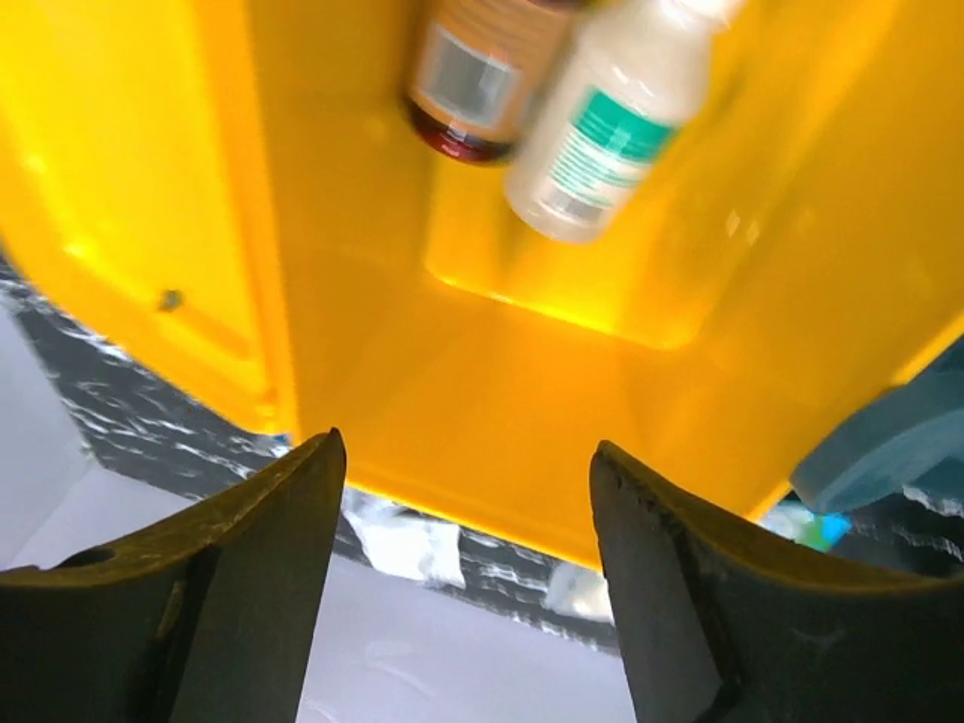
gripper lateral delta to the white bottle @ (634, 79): Right 4.8 centimetres
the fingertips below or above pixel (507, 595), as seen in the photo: Above
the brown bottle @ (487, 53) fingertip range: 11.5 centimetres
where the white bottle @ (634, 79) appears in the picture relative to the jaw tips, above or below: Above
